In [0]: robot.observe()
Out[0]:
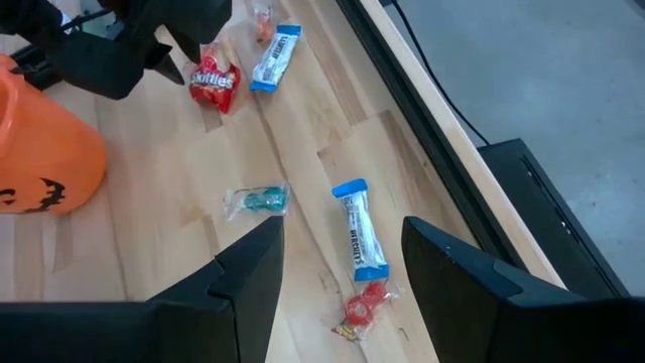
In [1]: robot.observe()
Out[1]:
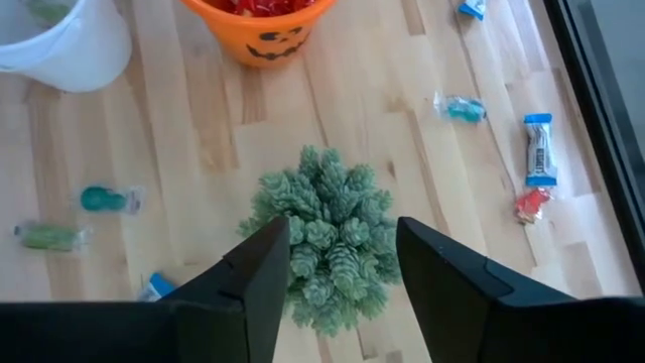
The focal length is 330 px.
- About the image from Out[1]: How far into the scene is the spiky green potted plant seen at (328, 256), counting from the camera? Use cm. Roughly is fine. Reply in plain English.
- 24cm.
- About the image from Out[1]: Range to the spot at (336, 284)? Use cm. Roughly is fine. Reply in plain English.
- It's roughly 23cm from the lens.
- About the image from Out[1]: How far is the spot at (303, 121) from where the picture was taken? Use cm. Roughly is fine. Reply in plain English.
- About 39cm.
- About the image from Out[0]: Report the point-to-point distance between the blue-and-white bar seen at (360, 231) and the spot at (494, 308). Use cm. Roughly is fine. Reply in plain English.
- It's about 23cm.
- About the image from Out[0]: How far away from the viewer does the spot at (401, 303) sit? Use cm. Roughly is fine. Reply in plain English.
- Approximately 28cm.
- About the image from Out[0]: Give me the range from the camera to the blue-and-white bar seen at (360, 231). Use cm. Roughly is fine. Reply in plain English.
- The depth is 29cm.
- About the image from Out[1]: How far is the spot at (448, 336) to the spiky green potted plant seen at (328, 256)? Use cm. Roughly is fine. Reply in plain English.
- Roughly 17cm in a straight line.
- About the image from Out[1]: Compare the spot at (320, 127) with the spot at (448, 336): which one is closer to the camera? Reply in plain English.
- It looks like the spot at (448, 336) is nearer.
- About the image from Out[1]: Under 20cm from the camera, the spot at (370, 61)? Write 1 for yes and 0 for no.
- 0
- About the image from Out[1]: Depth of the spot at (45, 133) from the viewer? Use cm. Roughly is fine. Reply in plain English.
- The depth is 35cm.
